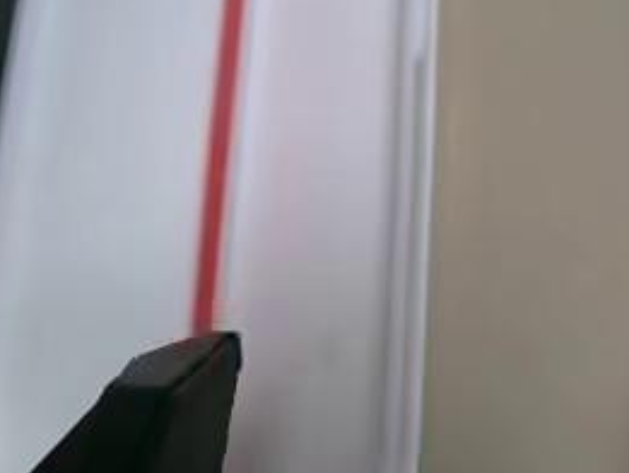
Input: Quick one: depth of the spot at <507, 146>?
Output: From where the picture was taken, the spot at <507, 146> is about 17.7 cm away.
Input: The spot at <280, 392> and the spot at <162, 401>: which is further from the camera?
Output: Ranking the spot at <280, 392> and the spot at <162, 401> by depth, the farther comes out as the spot at <280, 392>.
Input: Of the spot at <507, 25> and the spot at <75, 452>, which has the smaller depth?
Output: In this photo, of the spot at <507, 25> and the spot at <75, 452>, the one closer to the camera is the spot at <75, 452>.
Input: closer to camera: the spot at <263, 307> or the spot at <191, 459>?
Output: Of the spot at <263, 307> and the spot at <191, 459>, the lower depth value goes to the spot at <191, 459>.
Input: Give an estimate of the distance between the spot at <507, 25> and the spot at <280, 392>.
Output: The vector from the spot at <507, 25> to the spot at <280, 392> has a length of 8.3 cm.
